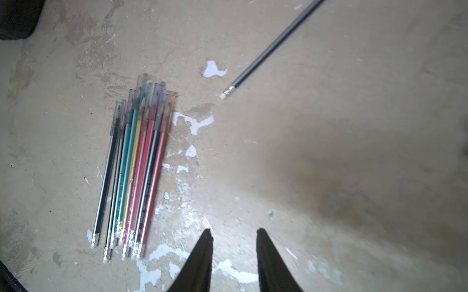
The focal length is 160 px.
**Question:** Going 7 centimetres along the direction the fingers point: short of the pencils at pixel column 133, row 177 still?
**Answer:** Yes

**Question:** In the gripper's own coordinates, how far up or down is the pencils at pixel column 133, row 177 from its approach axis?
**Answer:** Down by 4.3 centimetres

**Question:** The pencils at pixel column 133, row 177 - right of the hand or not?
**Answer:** No

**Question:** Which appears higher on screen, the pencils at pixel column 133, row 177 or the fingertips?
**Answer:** The pencils at pixel column 133, row 177

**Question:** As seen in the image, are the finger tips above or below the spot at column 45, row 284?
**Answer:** Above

